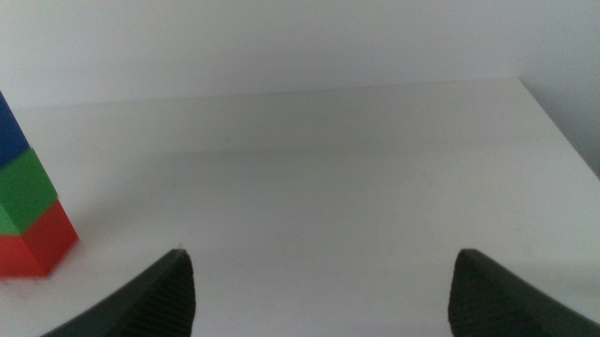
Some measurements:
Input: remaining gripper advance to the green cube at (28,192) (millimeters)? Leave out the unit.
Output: 213
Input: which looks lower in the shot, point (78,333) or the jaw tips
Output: Point (78,333)
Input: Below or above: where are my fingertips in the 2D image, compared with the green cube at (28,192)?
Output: Below
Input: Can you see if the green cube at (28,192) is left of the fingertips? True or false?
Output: True
